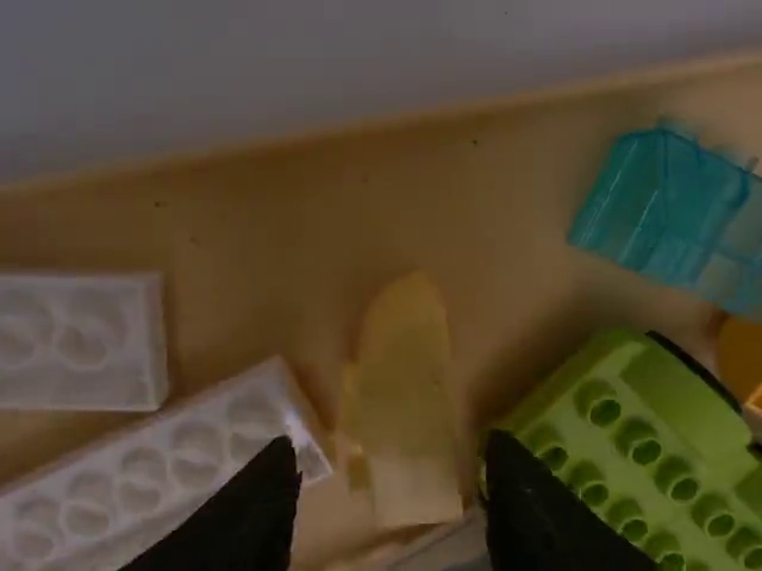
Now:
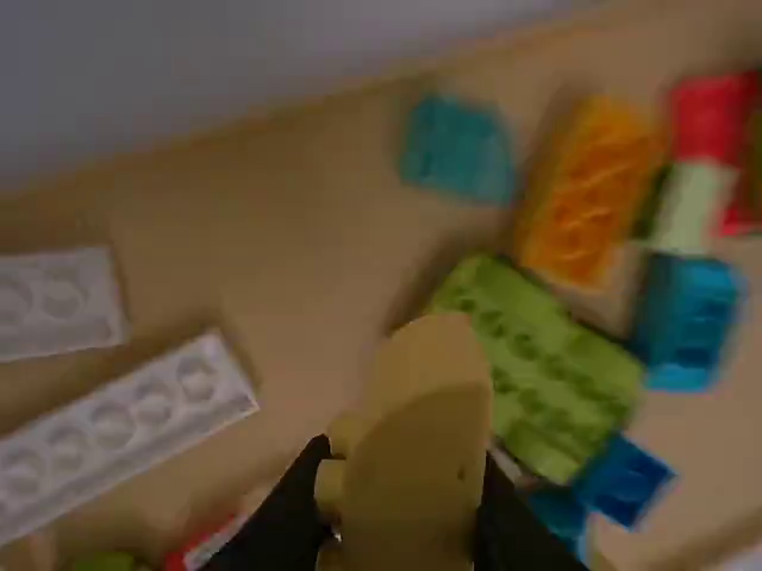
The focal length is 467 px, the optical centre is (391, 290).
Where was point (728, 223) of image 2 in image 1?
out of view
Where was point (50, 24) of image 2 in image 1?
out of view
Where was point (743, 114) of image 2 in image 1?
out of view
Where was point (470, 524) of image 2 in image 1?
on the gripper
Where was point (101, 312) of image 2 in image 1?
[140, 369]
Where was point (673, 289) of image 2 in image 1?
out of view
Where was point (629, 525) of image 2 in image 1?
out of view
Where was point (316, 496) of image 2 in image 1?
on the gripper
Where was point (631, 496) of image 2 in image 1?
out of view
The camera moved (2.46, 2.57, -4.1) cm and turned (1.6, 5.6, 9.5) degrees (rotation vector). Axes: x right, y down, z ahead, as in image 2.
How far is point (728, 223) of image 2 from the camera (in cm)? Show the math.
In image 1: out of view, so can't triangulate
Estimated depth ≈ 18.2 cm
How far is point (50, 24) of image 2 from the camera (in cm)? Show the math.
In image 1: out of view, so can't triangulate
Estimated depth ≈ 13.6 cm
